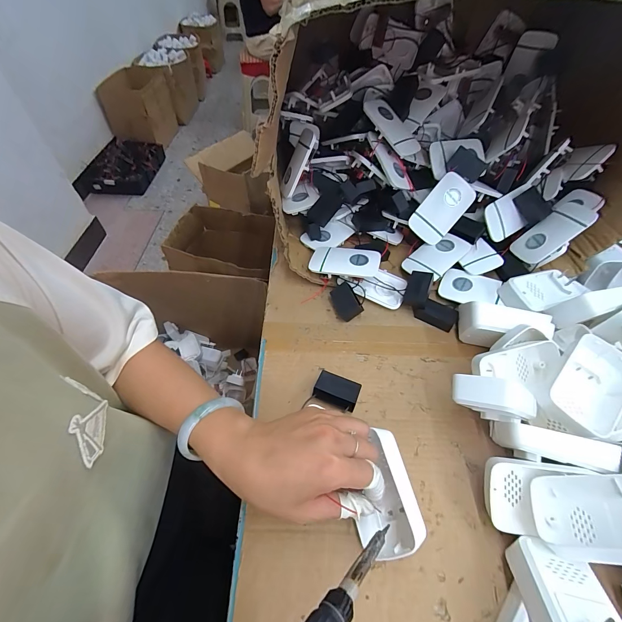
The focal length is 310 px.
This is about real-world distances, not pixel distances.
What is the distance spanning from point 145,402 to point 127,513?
92 mm

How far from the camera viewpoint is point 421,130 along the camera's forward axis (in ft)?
1.653

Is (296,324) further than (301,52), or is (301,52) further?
(301,52)

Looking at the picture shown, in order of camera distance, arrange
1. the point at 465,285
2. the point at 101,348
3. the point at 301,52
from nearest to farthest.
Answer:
the point at 101,348 → the point at 465,285 → the point at 301,52

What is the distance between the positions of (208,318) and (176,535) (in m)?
0.826

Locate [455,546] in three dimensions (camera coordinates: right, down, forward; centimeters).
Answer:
(12.8, 20.9, 27.7)

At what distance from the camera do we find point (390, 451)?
0.275 m

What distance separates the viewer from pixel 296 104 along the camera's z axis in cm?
52.2

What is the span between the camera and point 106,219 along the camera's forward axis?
172.5cm

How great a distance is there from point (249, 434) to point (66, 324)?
7.23 inches

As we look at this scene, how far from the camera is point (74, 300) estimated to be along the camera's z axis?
276 mm

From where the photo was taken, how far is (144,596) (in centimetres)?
35.9

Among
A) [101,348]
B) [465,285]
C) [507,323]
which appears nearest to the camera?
[101,348]

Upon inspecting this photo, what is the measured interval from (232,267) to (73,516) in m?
0.851

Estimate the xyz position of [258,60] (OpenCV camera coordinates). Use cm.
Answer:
(-34.5, -164.1, 204.7)

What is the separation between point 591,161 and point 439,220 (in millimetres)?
218

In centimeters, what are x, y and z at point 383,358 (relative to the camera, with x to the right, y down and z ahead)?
(9.1, 5.9, 39.3)

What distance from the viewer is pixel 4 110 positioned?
1403 mm

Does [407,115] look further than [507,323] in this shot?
Yes

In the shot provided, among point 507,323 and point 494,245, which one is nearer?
point 507,323

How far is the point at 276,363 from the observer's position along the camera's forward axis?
0.382 m

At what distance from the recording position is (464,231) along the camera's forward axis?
476 mm

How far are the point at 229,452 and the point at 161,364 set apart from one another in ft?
0.403
